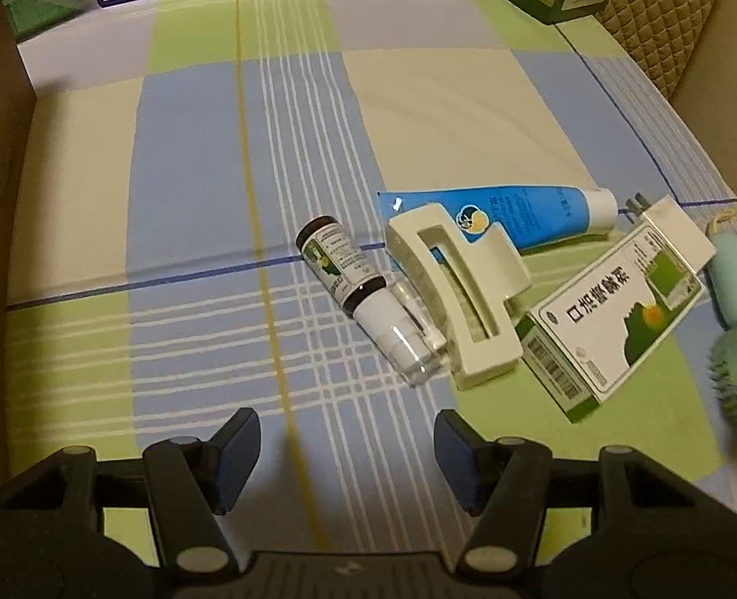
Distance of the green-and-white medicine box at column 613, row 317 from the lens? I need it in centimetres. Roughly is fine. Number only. 22
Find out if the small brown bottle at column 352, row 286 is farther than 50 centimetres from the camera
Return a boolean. false
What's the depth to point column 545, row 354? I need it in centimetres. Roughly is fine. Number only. 22
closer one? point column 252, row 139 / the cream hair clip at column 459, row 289 cream hair clip at column 459, row 289
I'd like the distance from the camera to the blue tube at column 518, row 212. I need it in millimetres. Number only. 266
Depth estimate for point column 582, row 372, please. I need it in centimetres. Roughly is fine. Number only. 20
